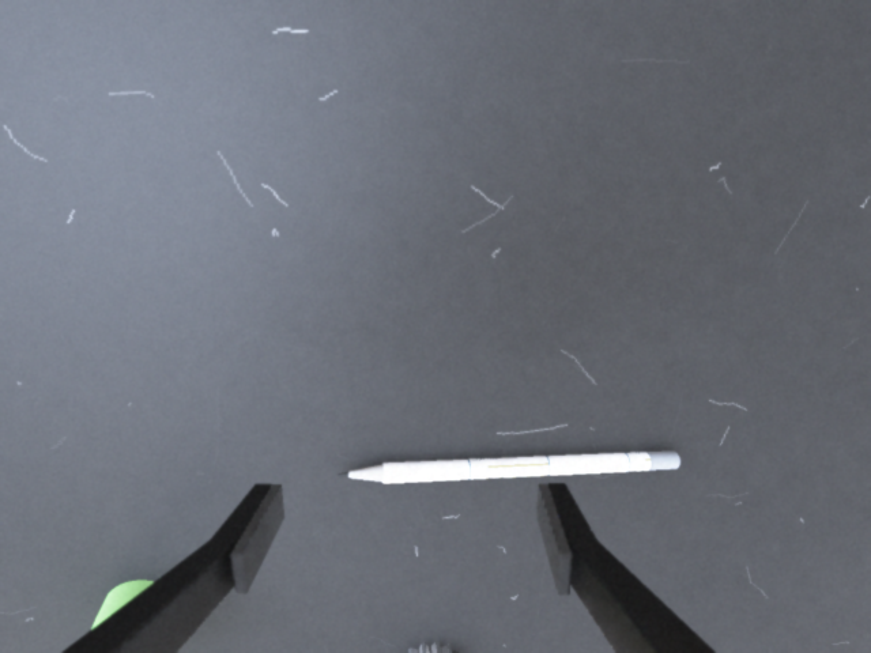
To center on the pen, the arm must translate right.
Lining the jaws up with the point at (166, 280) requires a translation of 80 mm left and 47 mm up.
Projected onto the approach axis, the distance from the fingertips to the pen comes to 74 mm.
For a straight-on approach to the point at (281, 218), shift the end effector 43 mm left and 66 mm up.
Distance from the claw tips to the point at (580, 460) is estimated at 107 mm.
The forward distance from the fingertips along the gripper's pointing direction to the point at (166, 280) is 48 mm.
